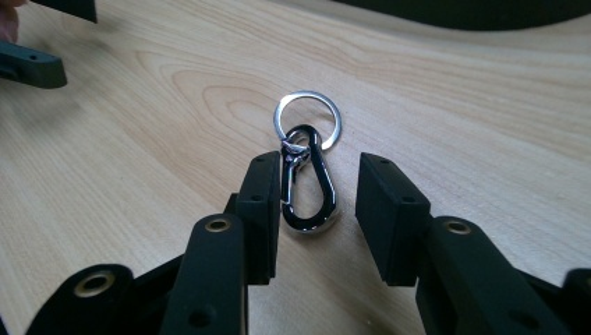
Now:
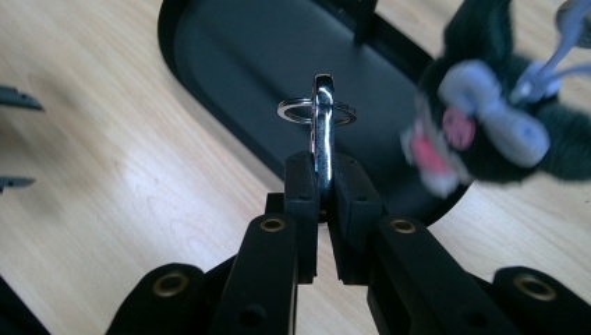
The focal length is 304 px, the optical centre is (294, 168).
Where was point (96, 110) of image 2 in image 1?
[124, 16]
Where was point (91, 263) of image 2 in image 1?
[80, 167]
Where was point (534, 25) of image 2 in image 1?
out of view
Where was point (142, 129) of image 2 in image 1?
[174, 15]
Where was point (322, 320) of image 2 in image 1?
[519, 173]
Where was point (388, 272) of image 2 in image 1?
on the gripper
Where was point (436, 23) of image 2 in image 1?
out of view
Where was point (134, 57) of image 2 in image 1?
out of view
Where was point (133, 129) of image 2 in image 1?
[162, 19]
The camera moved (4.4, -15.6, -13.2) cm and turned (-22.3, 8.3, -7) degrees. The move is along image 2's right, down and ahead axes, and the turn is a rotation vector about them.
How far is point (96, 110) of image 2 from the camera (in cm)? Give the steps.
Same point in image 1: (124, 16)
Lens distortion: small
Corrected for the turn = (124, 16) rotated by (22.3, -8.3, 7) degrees = (12, -258)
Disparity in y = -258 − 110 = -368 px
Pixels from centre = -258 − 168 = -426 px
Depth = (focal length × move down − pixels from centre × move ahead) / disparity = (304 × (-15.6) − (-426) × (-13.2)) / (-368) = (-4742.4 − 5623.2) / (-368) = -10365.6 / (-368) = 28.2 cm
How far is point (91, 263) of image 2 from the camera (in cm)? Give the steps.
Same point in image 1: (80, 167)
Lens distortion: small
Corrected for the turn = (80, 167) rotated by (22.3, -8.3, 7) degrees = (-14, -4)
Disparity in y = -4 − 263 = -267 px
Pixels from centre = -4 − 168 = -172 px
Depth = (focal length × move down − pixels from centre × move ahead) / disparity = (304 × (-15.6) − (-172) × (-13.2)) / (-267) = (-4742.4 − 2270.4) / (-267) = -7012.8 / (-267) = 26.3 cm
